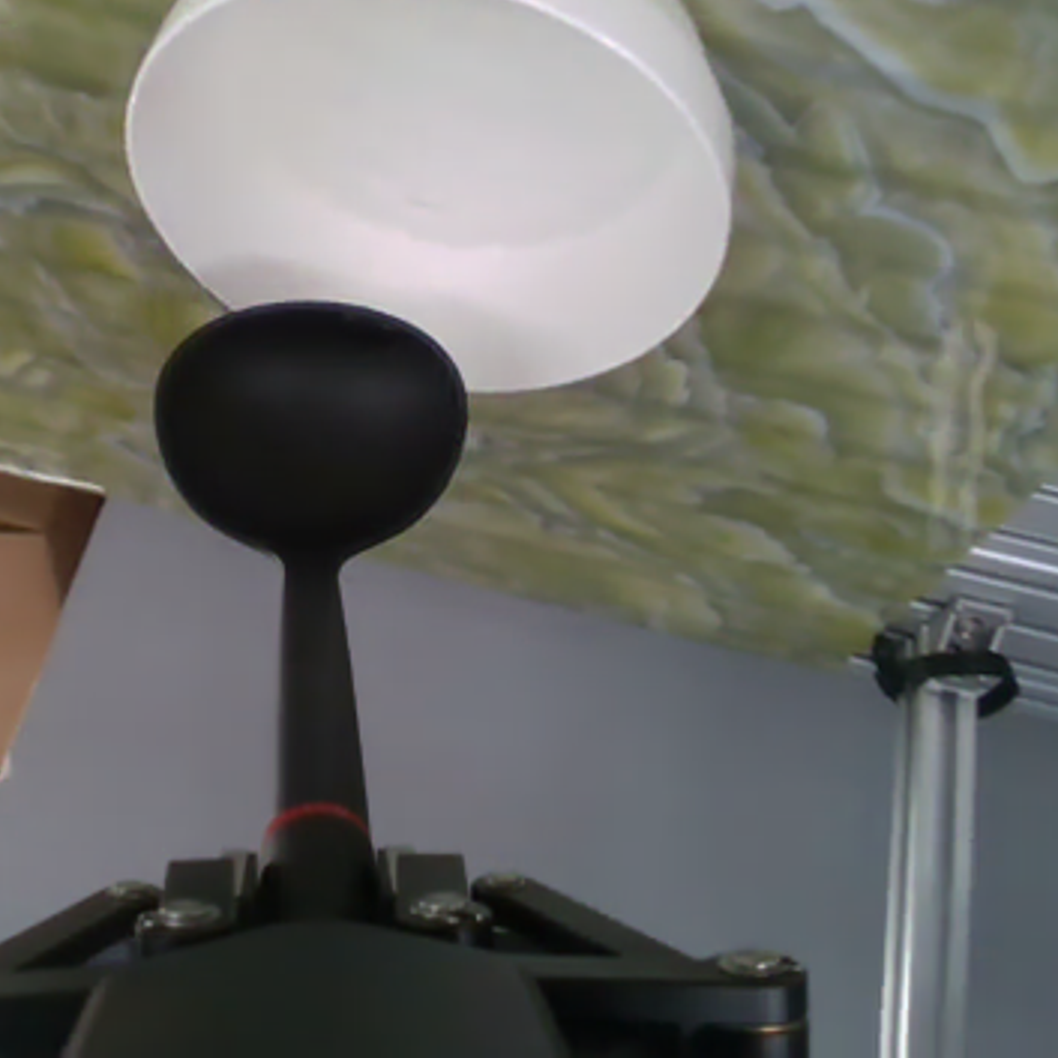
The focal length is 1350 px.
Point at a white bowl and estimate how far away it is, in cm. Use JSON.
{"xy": [430, 148], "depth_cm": 47.7}
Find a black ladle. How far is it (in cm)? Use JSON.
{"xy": [349, 448], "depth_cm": 30.3}
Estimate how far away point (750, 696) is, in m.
0.81
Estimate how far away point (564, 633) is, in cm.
82.2
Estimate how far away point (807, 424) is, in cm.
59.5
